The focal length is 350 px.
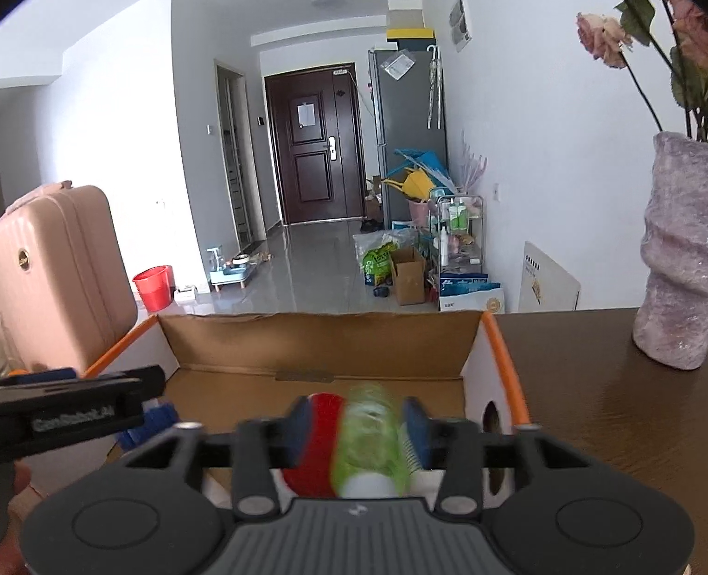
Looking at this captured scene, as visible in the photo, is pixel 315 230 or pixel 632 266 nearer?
pixel 632 266

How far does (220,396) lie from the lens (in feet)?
0.973

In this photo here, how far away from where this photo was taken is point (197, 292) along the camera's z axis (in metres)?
2.659

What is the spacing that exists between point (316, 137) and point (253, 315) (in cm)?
434.5

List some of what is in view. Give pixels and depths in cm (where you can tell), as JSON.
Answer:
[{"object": "green bottle", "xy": [369, 440]}, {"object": "brown table", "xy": [612, 405], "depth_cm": 22.5}, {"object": "mottled vase", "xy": [682, 252]}]

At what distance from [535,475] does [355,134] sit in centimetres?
453.0

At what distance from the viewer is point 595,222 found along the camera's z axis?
722 millimetres

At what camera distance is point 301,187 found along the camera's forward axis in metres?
4.414

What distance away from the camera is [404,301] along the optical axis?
2093 millimetres

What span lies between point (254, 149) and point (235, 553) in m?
4.093

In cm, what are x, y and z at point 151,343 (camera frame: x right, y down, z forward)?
(-20.8, 5.3, 30.6)

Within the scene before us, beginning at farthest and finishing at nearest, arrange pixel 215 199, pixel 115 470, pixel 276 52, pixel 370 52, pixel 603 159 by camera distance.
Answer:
pixel 276 52, pixel 215 199, pixel 370 52, pixel 603 159, pixel 115 470

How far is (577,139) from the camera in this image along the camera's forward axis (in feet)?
2.443

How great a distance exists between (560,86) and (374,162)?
11.970 feet

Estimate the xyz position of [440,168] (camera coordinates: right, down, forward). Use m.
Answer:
(0.576, -0.814, 2.187)

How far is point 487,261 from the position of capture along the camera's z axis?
1721mm

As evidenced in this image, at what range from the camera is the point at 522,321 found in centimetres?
37.2

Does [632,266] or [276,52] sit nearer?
[632,266]
